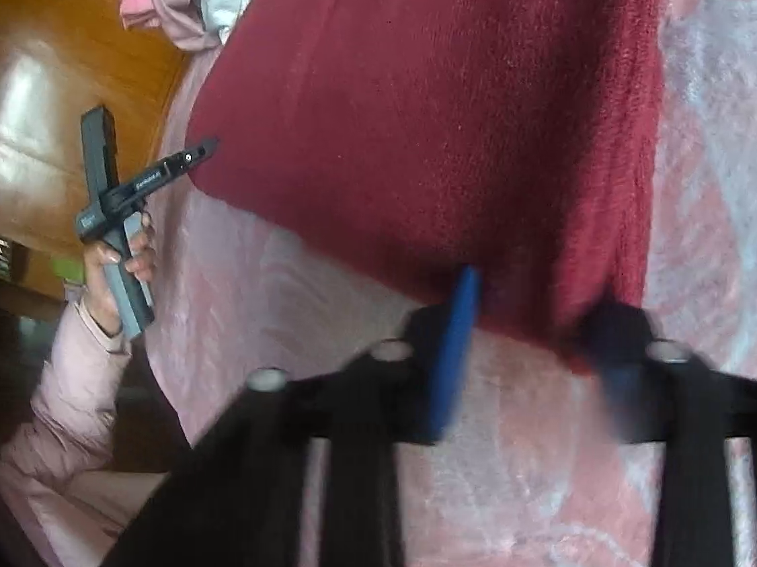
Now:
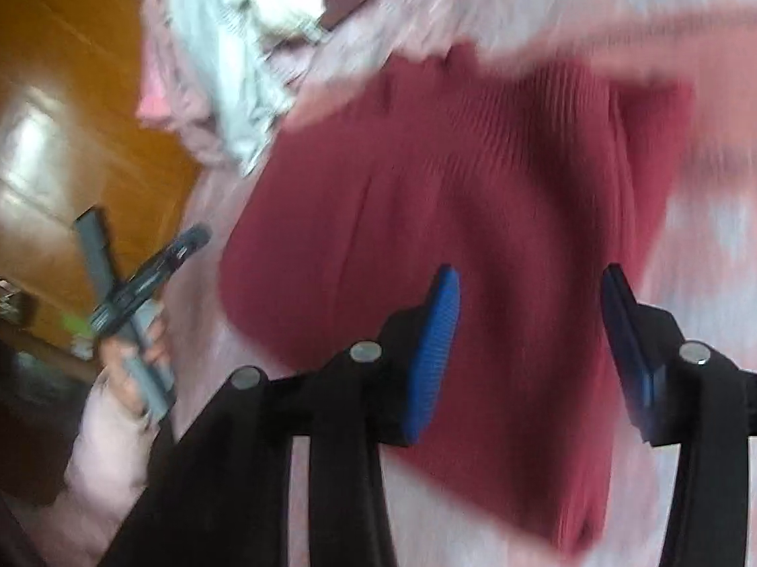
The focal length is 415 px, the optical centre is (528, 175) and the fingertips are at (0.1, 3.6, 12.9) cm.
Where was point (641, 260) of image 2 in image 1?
out of view
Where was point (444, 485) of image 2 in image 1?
[424, 288]
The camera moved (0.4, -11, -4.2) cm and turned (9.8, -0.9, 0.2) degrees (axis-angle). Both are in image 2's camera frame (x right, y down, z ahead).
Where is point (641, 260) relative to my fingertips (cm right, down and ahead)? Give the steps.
In image 1: out of view, so can't triangulate
Depth by eye: about 20.3 cm
Right of the camera: about 5.8 cm
Down from the camera: about 4.3 cm
Offset = (right, down, depth) - fingertips = (5.8, 4.3, 20.3) - (0.1, 3.6, 12.9) = (5.7, 0.7, 7.4) cm
Between the fingers? no
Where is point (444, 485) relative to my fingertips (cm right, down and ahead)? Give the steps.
In image 1: (424, 288)
Lens distortion: too large to triangulate
Depth by eye: about 19.7 cm
Right of the camera: about -5.1 cm
Down from the camera: about 18.9 cm
Offset = (right, down, depth) - fingertips = (-5.1, 18.9, 19.7) - (0.1, 3.6, 12.9) = (-5.2, 15.3, 6.8) cm
Between the fingers? no
